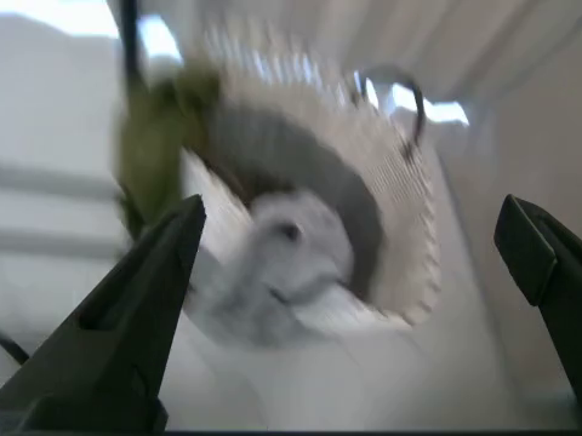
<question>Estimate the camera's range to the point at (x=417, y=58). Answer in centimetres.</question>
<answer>The point at (x=417, y=58) is at a depth of 118.7 cm.</answer>
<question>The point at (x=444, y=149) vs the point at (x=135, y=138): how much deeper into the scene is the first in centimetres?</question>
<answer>Relative to the point at (x=135, y=138), the point at (x=444, y=149) is further back by 87.4 cm.</answer>
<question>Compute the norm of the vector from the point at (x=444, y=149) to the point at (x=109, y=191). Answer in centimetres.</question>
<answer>The distance from the point at (x=444, y=149) to the point at (x=109, y=191) is 101.8 cm.</answer>
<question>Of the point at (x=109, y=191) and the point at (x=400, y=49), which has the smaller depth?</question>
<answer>Measured from the camera, the closer of the point at (x=109, y=191) and the point at (x=400, y=49) is the point at (x=109, y=191).</answer>
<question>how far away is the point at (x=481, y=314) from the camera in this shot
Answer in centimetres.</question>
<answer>The distance between the lens and the point at (x=481, y=314) is 99.4 cm.</answer>
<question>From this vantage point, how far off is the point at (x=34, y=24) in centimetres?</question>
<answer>The image puts the point at (x=34, y=24) at a depth of 108.6 cm.</answer>
